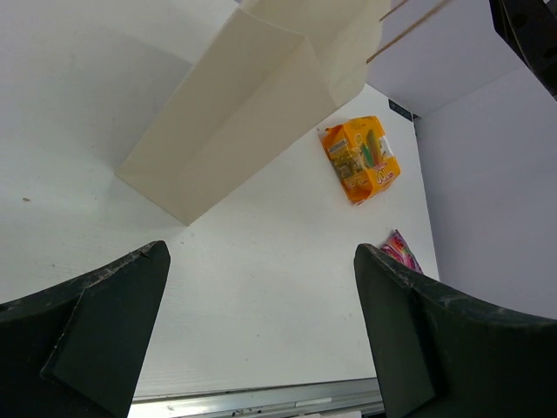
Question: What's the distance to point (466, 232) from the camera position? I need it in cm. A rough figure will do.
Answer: 86 centimetres.

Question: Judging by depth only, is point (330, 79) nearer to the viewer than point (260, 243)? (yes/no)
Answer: Yes.

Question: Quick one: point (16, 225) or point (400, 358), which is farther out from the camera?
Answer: Point (16, 225).

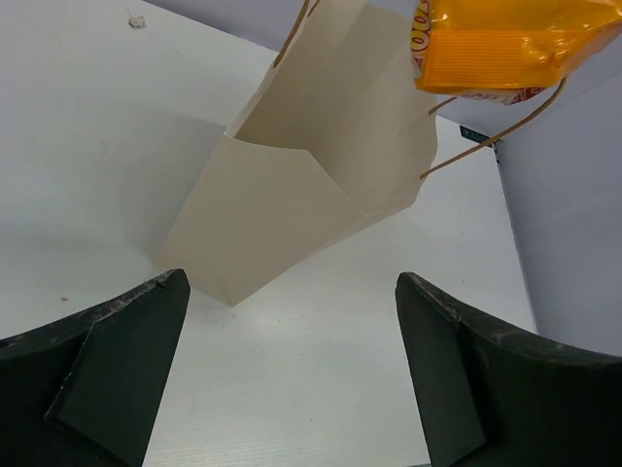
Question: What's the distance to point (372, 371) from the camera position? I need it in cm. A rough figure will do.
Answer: 58 centimetres.

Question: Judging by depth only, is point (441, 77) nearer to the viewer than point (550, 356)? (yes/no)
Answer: No.

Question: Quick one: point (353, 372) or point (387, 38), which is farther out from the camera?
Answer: Point (353, 372).

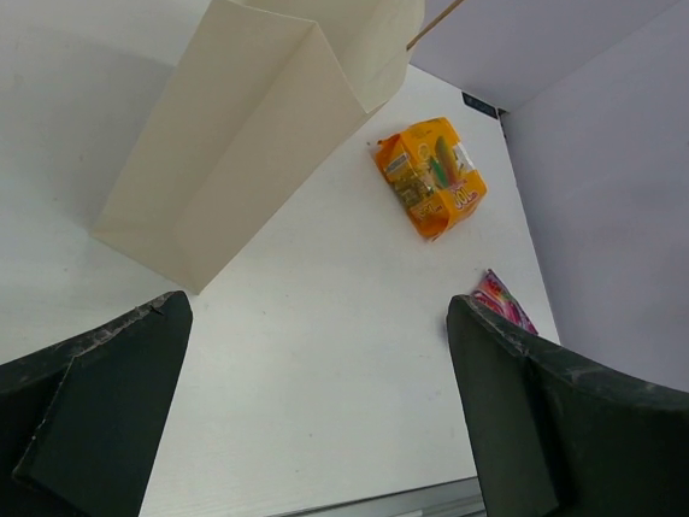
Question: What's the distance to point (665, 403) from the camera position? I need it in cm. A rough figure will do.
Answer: 6 centimetres.

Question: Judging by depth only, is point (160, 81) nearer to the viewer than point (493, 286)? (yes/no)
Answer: Yes.

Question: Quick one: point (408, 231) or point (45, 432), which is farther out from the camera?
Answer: Point (408, 231).

